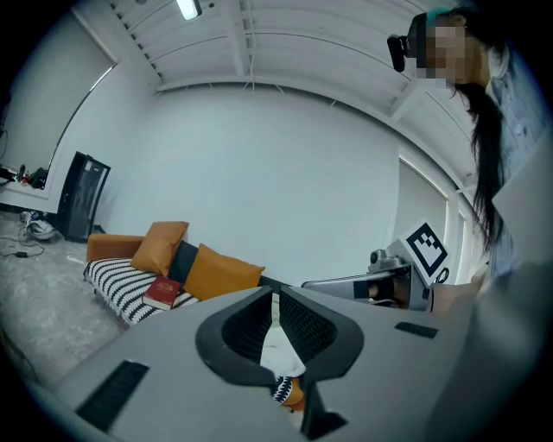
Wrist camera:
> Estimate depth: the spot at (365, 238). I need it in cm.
105 centimeters.
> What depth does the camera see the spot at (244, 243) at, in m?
1.03 meters.
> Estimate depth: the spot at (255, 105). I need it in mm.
1231 millimeters.
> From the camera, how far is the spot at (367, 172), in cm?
112 centimeters.
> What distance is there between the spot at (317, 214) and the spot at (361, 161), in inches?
29 inches.
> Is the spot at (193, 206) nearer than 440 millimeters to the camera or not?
No.
